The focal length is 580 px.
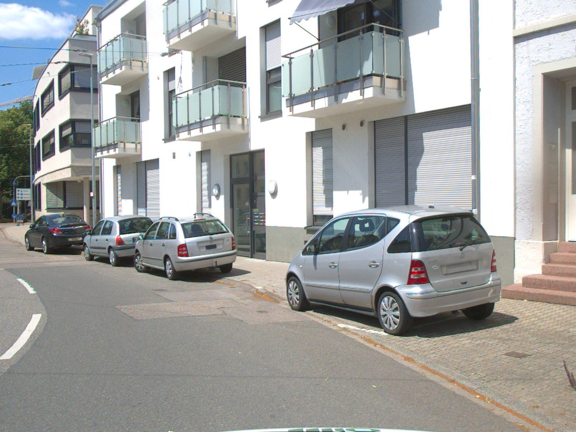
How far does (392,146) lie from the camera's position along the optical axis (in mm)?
12825

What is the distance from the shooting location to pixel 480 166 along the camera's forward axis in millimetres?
10720

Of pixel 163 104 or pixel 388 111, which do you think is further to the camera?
pixel 163 104

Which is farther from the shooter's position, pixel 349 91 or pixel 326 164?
pixel 326 164

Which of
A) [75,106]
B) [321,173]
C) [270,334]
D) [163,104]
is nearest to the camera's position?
[270,334]

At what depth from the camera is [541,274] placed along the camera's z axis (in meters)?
9.60

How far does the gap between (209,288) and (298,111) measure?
4.49m

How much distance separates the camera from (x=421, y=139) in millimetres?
12164

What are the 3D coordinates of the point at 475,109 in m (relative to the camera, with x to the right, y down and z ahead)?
(3.47, -1.88, 10.65)

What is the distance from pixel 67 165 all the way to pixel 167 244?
894 inches

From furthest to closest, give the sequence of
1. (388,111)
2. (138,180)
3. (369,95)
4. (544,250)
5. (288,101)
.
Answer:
(138,180)
(288,101)
(388,111)
(369,95)
(544,250)

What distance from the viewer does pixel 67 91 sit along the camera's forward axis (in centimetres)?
3336

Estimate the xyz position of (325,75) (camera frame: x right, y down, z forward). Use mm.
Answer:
(830, -2967, 12867)

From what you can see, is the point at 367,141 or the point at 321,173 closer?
the point at 367,141

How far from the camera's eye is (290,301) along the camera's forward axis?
992cm

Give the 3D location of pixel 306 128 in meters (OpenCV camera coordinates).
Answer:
(0.48, -2.15, 15.01)

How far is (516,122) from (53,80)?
109ft

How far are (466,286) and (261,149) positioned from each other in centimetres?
1062

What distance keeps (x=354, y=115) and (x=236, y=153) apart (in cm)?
566

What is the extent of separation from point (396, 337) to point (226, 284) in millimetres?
6508

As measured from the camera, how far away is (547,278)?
931 cm

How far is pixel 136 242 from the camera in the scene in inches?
705

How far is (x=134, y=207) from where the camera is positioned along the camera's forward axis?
25243 mm
